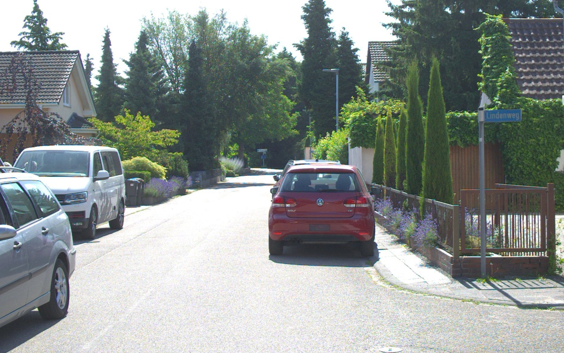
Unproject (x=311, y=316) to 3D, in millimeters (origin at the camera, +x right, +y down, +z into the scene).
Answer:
(302, 1409, 10337)

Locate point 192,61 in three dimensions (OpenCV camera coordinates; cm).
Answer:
(-554, -709, 6285)

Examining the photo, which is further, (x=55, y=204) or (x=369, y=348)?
(x=55, y=204)

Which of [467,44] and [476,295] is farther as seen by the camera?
[467,44]

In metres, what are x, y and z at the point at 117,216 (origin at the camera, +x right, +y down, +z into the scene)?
(-3.62, 0.88, 22.28)

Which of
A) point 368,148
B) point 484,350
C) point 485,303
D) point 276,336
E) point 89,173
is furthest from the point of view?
point 368,148

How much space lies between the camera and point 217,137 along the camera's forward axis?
6198 centimetres

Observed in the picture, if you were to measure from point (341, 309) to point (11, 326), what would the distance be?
3.61 m

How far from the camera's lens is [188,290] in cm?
1213

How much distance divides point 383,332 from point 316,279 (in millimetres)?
4075

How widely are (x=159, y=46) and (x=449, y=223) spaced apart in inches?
1905

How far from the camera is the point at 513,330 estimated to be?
943 cm

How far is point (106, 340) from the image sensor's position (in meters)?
8.85

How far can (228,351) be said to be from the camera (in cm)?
825

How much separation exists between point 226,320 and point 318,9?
59475mm

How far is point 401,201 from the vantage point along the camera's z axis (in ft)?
68.2

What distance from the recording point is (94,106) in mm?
50879

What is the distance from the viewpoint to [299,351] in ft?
27.3

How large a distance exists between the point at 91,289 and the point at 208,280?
1530mm

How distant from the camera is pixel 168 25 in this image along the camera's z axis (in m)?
65.7

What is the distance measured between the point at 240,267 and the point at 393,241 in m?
5.09

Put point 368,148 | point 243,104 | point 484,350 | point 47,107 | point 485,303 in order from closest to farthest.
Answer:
point 484,350 → point 485,303 → point 368,148 → point 47,107 → point 243,104

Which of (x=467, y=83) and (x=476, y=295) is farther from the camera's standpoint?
(x=467, y=83)
